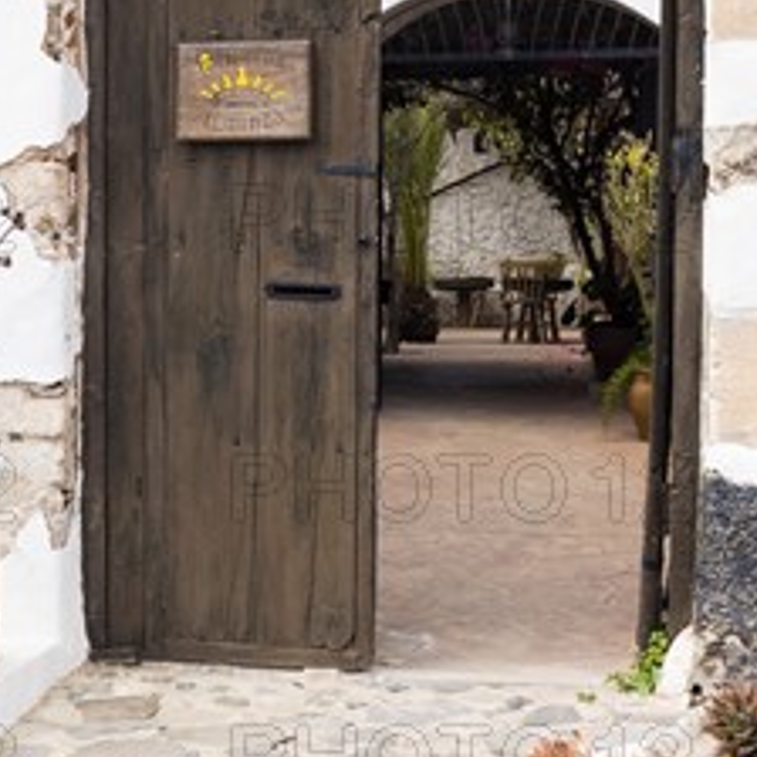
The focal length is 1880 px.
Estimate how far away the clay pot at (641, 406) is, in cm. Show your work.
Edges: (643, 369), (642, 443)
True size ≈ 34.7 cm
Size in pixels = √((643 - 642)² + (443 - 369)²) = 74 px
Distance from the camera = focal length × true size / size in pixels = 1880 × 34.7 / 74 = 881.6 cm
